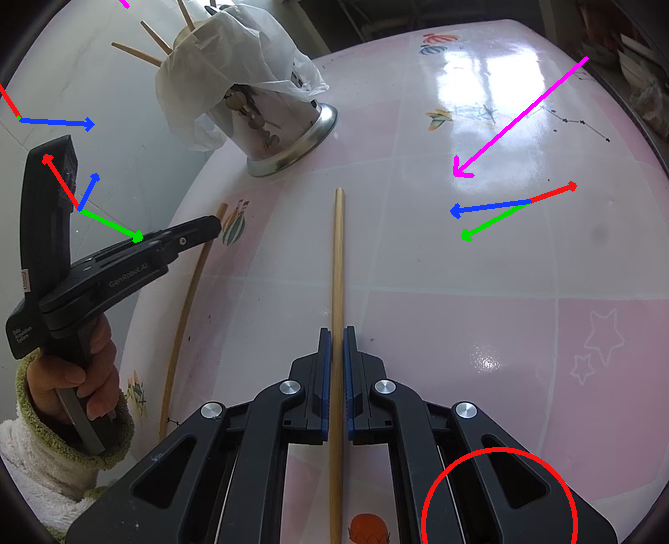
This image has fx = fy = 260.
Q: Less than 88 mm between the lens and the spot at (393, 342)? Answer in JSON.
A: {"estimate": false}
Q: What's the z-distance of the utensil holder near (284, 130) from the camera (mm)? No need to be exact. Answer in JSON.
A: {"estimate_mm": 208}
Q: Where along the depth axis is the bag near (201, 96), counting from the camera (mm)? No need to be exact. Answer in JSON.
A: {"estimate_mm": 144}
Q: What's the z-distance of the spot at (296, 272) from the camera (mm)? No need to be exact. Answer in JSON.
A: {"estimate_mm": 165}
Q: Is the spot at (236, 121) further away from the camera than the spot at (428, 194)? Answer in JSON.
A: {"estimate": true}
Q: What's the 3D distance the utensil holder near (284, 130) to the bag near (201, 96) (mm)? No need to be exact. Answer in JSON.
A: {"estimate_mm": 87}
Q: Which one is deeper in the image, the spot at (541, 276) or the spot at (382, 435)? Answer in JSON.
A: {"estimate": "spot at (541, 276)"}
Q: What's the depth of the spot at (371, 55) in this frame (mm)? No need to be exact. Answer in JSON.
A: {"estimate_mm": 303}
